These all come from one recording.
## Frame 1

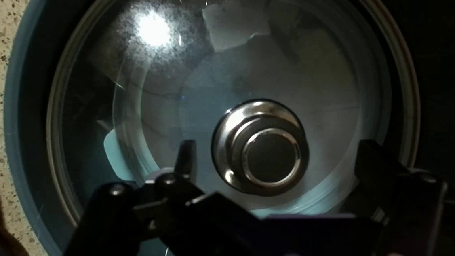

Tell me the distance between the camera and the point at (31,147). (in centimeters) 18.1
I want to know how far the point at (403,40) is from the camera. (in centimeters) 20.6
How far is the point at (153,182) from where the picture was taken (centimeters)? 12.0
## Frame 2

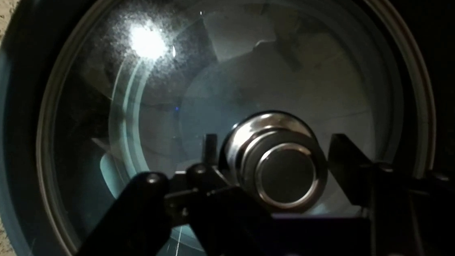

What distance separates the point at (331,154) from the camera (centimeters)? 16.4
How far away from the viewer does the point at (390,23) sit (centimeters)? 19.6
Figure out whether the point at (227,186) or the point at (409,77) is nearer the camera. point at (227,186)
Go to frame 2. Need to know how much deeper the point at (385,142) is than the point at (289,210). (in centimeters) 7.8
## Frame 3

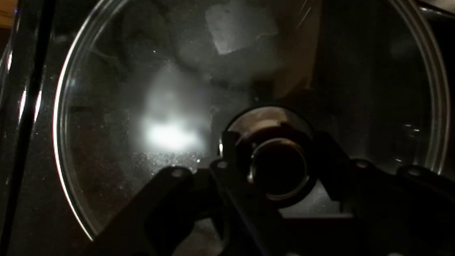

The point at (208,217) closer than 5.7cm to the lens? no
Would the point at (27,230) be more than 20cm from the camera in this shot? yes
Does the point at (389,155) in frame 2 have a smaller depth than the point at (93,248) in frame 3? no
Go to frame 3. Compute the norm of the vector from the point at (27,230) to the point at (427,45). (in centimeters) 38.0
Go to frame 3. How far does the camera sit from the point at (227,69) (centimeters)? 25.6
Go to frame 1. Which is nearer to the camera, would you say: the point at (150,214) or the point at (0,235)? point at (150,214)
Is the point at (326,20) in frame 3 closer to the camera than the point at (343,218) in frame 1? no
